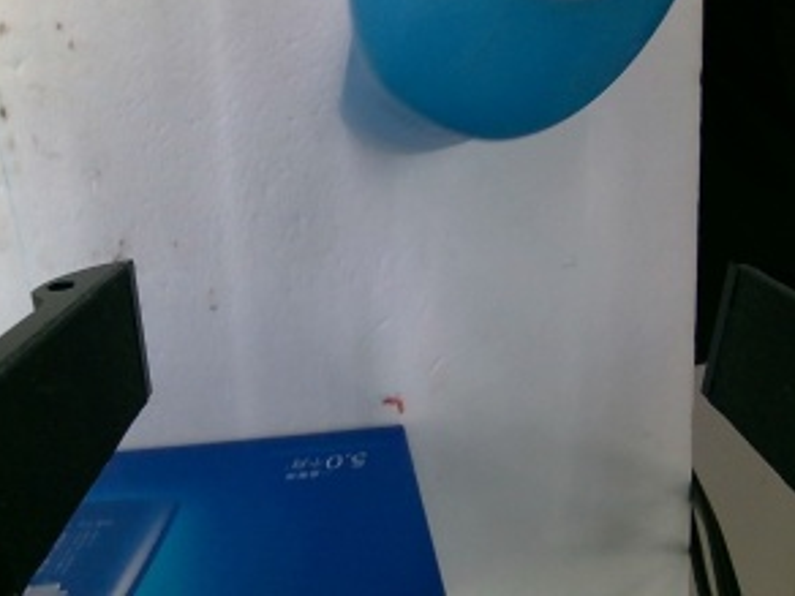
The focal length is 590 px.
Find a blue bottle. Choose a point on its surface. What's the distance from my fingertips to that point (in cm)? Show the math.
Where the fingertips would meet: pixel (423, 308), depth ≈ 11.4 cm
Blue bottle: pixel (502, 36), depth ≈ 8.3 cm
Forward = object depth - fingertip depth = 8.3 - 11.4 = -3.1 cm
Right of the fingertips ≈ 0.9 cm
Down from the fingertips ≈ -4.0 cm
Straight-line distance = sqrt(forward^2 + right^2 + down^2) = sqrt((-3.1)^2 + 0.9^2 + (-4.0)^2) = 5.1 cm
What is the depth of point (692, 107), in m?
0.257
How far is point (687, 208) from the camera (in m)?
0.266
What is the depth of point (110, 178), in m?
0.244
